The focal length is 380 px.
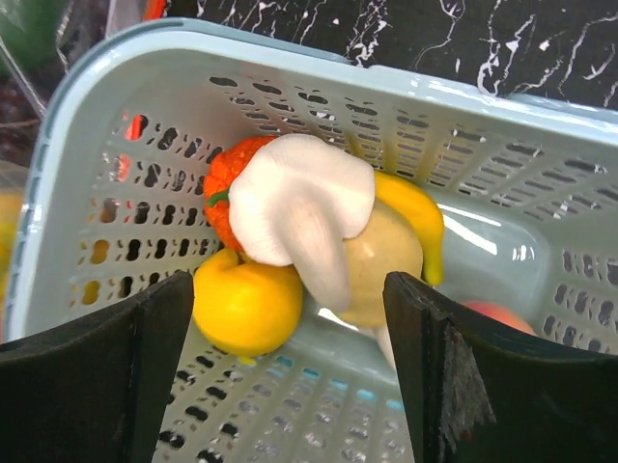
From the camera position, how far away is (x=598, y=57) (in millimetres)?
261

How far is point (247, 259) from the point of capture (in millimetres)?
262

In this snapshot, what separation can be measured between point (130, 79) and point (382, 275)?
15.9 centimetres

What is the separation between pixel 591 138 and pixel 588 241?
0.137 metres

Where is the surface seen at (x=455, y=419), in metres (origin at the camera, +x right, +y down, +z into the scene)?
(0.033, 0.041, 0.085)

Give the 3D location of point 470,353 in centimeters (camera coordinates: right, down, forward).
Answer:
(3.3, 2.4, 7.7)

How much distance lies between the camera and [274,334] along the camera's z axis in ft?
0.828

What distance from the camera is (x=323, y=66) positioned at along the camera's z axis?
0.451 feet

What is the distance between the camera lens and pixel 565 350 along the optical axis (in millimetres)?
66

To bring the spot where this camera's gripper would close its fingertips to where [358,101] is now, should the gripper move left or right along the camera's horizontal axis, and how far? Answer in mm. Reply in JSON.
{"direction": "right", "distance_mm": 28}

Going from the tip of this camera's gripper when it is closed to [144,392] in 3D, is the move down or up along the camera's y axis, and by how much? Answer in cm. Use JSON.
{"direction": "down", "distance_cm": 2.5}

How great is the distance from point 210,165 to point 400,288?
171 mm

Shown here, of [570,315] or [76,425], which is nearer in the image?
[76,425]

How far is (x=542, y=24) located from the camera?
0.880 feet

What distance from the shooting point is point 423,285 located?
122 mm

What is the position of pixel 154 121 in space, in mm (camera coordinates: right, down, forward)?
(-78, -57, 190)

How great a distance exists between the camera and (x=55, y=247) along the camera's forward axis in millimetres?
168

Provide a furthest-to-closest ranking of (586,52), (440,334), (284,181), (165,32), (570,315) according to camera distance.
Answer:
(586,52)
(570,315)
(284,181)
(165,32)
(440,334)

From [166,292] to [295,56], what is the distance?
95 millimetres

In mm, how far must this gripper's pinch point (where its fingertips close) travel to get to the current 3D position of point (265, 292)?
100

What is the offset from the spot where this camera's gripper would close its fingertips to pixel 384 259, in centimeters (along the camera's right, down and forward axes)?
(5.1, -0.3, 6.8)

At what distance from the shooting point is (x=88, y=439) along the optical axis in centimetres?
7.5

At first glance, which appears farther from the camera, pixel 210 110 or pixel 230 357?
pixel 230 357

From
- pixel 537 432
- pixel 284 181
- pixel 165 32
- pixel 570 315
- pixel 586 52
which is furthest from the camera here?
pixel 586 52

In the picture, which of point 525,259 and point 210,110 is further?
point 525,259

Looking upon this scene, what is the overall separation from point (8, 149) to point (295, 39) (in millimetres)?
266

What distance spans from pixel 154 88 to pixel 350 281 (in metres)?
0.136
